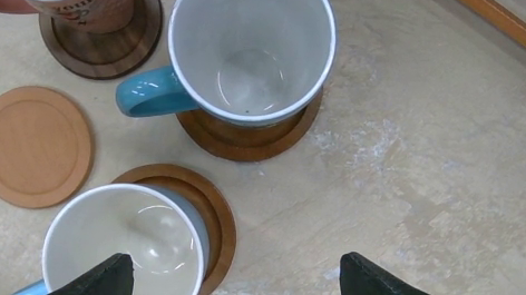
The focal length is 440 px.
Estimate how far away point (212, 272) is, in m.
0.32
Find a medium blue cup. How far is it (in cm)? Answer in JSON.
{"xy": [252, 27], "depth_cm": 27.5}
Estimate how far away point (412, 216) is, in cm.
33.0
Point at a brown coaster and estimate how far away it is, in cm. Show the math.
Location: (32, 135)
Opposite edges: (33, 87), (33, 207)
Size in pixels = 207 - 87 = 120 px
Actual size ≈ 8.9 cm
Depth = focal length * actual size / size in pixels = 440 * 8.9 / 120 = 32.6 cm
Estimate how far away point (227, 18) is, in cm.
25.9
